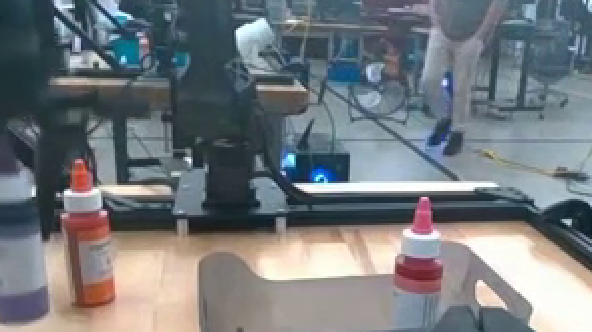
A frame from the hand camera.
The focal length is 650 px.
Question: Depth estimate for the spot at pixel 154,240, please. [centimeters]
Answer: 74.4 centimeters

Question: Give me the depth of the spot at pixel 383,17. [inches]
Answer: 172.2 inches

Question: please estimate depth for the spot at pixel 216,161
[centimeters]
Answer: 77.5 centimeters

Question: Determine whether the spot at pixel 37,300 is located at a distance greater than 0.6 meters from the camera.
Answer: no

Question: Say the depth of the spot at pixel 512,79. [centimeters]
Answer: 453.8 centimeters

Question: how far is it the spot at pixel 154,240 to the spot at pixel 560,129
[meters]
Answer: 4.226 meters

